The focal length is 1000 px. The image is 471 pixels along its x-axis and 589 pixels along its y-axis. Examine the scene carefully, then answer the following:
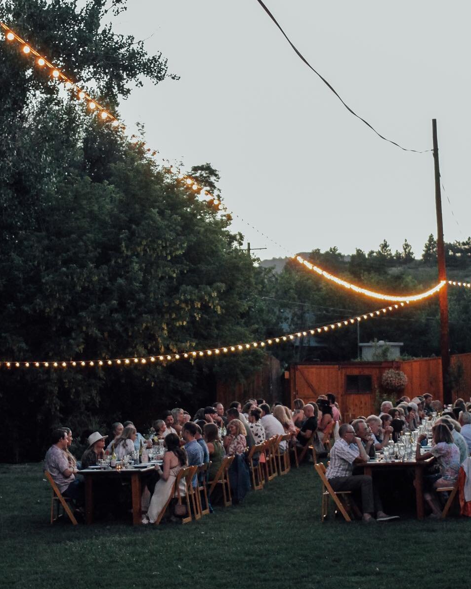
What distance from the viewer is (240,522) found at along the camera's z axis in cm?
1266

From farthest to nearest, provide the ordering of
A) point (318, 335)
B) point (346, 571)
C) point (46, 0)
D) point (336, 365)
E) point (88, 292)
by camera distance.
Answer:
point (318, 335), point (336, 365), point (88, 292), point (46, 0), point (346, 571)

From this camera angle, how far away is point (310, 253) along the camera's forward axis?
7624 cm

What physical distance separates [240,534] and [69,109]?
10977mm

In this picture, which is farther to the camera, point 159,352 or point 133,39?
point 159,352

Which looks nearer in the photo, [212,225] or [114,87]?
[114,87]

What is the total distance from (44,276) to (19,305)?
3.50ft

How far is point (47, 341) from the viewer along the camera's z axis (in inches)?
942

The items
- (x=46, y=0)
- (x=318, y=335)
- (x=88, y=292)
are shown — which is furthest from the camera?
(x=318, y=335)

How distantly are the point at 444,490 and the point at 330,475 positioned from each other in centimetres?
143

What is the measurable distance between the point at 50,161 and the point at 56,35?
2.29m

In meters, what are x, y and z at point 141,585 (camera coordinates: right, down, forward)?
(-0.84, 2.61, 8.97)

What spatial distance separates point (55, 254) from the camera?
24631 mm

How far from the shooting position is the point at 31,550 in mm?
10994

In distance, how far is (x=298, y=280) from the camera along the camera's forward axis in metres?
58.1

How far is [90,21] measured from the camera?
58.9ft

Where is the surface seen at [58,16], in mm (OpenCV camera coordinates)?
(-3102, -4855, 17474)

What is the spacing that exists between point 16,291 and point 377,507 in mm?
13979

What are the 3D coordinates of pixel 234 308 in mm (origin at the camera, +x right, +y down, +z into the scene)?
(-27, 385, 27734)

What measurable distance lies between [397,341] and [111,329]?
3451cm

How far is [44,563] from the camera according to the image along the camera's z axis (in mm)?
10181

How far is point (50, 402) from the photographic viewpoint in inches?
949
